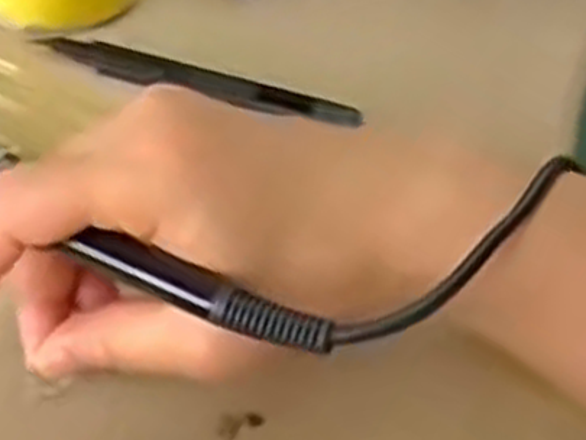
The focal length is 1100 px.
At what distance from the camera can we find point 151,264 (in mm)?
314

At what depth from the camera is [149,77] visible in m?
0.468

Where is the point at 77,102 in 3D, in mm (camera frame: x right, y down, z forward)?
(-91, -50, 459)

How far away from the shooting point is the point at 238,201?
1.015 ft

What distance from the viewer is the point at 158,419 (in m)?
0.367

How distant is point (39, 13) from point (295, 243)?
0.733ft

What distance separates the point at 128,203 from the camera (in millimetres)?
307

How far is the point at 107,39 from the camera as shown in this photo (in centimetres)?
47.9

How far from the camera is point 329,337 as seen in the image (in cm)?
29.6

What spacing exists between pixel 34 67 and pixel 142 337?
17.9 centimetres

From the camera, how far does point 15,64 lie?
46.7cm

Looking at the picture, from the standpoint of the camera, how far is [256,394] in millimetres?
375

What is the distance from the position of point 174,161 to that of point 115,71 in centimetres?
17.5

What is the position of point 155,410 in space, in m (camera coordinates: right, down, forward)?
(-0.046, 0.063, 0.369)

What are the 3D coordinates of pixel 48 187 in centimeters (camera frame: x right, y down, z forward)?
(-6.9, -0.9, 30.8)
